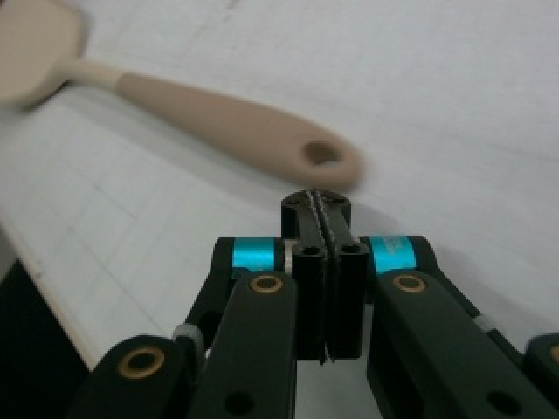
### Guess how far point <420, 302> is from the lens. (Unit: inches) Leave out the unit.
2.4

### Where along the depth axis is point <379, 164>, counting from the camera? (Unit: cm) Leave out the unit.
11.2

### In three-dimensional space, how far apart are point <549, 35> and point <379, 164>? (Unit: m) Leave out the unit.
0.055

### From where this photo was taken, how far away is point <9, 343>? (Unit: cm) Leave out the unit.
30.0

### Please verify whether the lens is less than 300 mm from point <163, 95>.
Yep

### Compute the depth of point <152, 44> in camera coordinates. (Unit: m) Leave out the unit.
0.210

